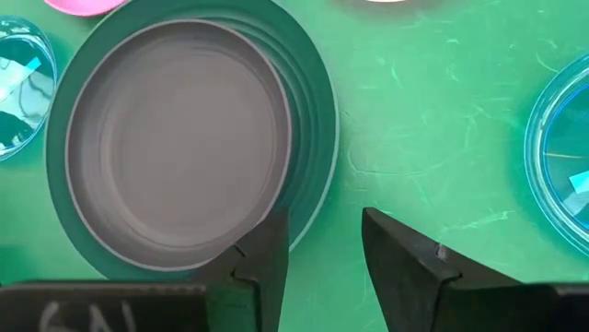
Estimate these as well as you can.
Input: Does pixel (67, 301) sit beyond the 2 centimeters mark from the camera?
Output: yes
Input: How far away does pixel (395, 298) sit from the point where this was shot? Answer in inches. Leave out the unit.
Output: 3
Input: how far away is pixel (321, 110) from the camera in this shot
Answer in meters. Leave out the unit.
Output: 0.20
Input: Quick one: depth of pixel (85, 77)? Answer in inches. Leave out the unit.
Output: 10
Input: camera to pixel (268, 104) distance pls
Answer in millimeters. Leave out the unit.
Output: 232
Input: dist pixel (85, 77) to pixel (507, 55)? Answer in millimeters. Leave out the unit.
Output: 336
